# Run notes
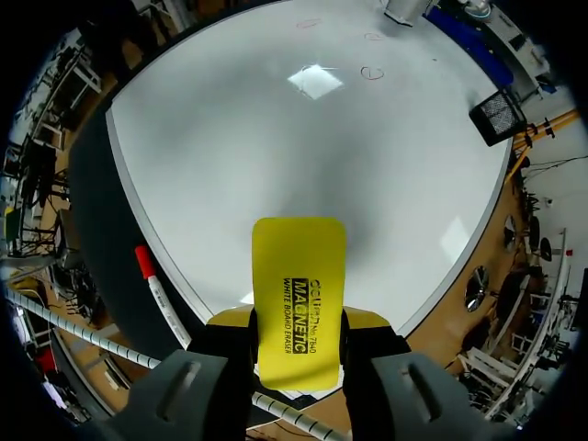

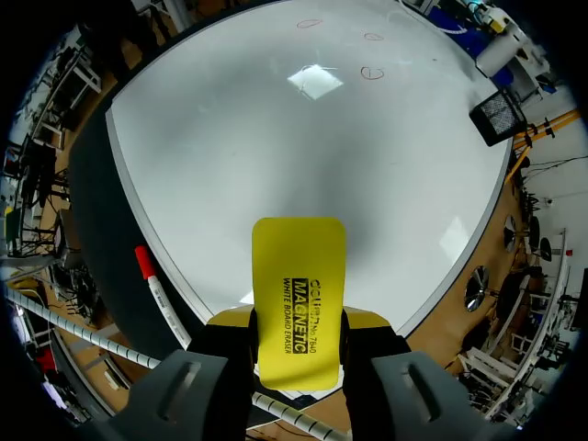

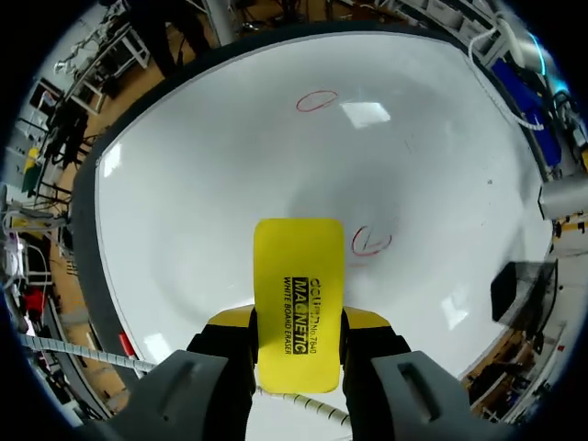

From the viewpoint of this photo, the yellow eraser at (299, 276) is 9.0 cm away.
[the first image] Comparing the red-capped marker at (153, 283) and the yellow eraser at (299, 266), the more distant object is the red-capped marker.
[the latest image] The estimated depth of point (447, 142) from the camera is 17.3 cm.
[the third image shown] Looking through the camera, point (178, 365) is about 4.2 cm away.
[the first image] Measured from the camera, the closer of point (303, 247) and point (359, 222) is point (303, 247).
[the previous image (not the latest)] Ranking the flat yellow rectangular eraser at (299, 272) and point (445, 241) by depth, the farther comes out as point (445, 241).
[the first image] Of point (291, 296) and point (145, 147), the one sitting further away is point (145, 147).
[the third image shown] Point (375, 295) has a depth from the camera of 16.0 cm.
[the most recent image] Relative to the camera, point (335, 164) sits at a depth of 17.5 cm.
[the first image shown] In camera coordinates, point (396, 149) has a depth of 18.4 cm.
